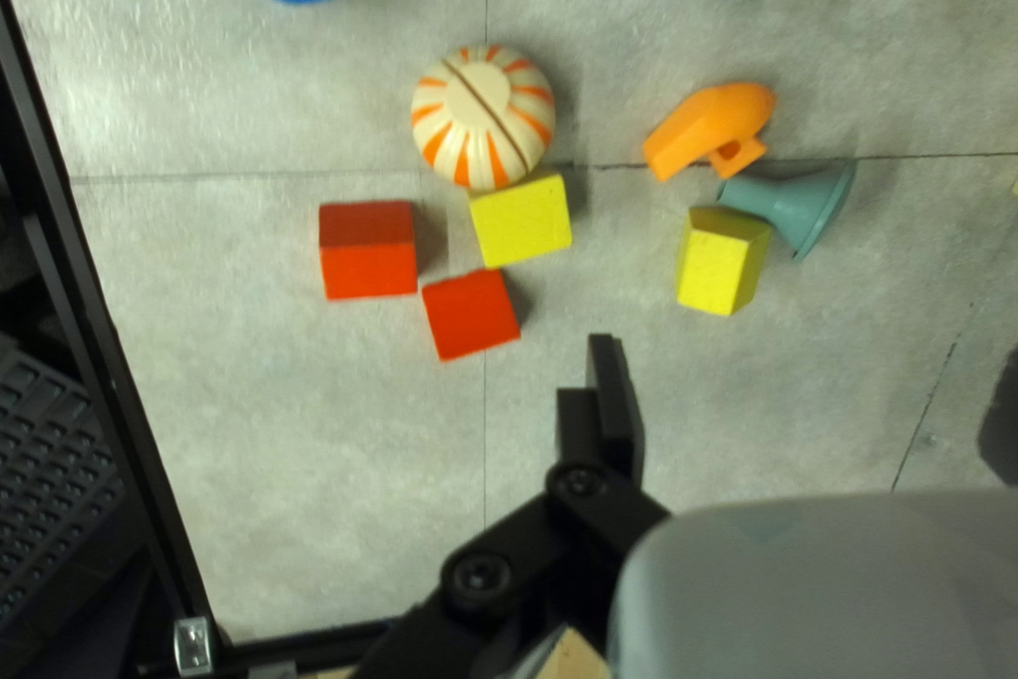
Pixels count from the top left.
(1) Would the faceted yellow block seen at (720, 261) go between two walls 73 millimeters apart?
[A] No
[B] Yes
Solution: [B] Yes
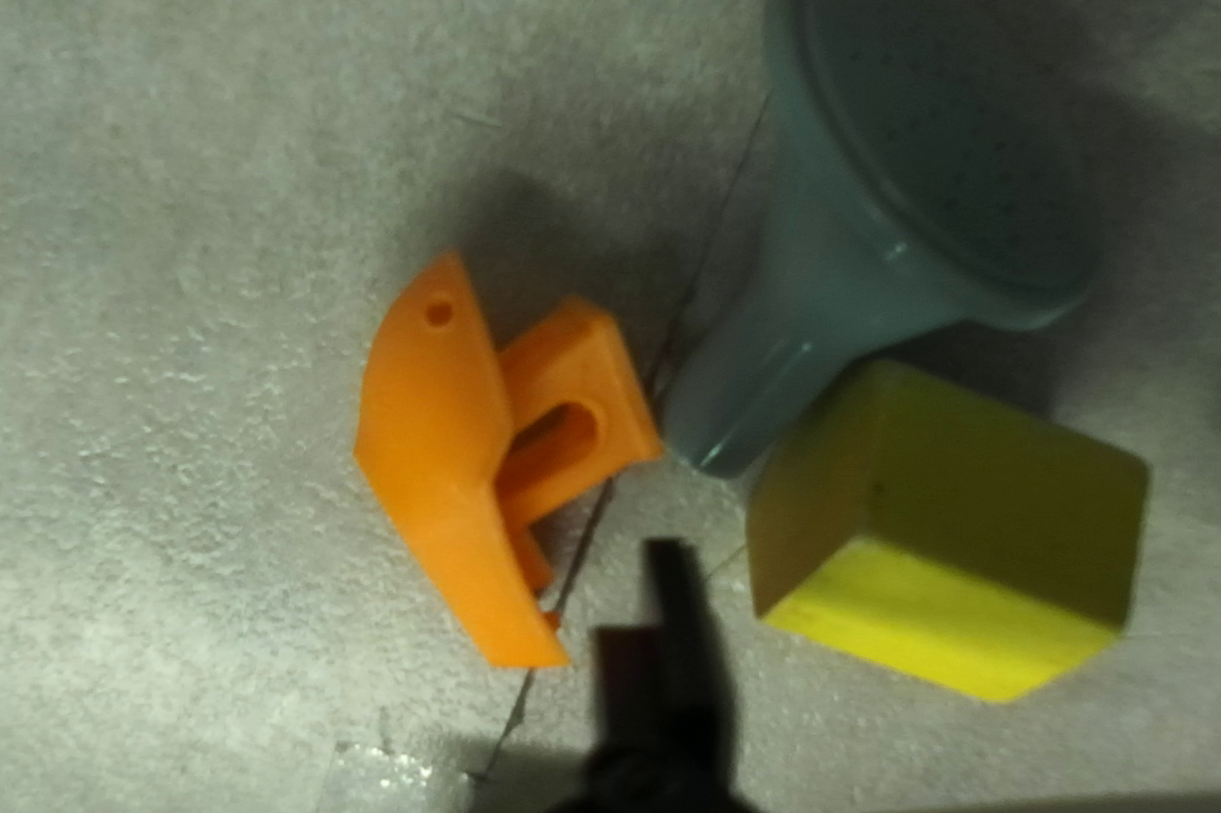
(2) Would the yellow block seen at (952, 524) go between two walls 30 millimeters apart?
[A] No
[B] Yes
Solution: [A] No
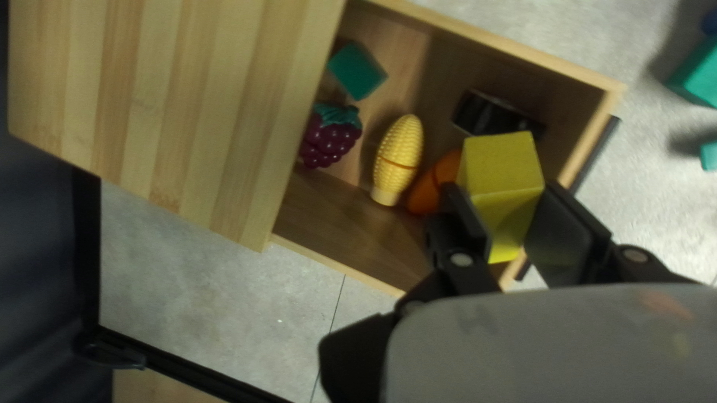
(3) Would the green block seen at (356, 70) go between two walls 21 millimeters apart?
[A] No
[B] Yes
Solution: [A] No
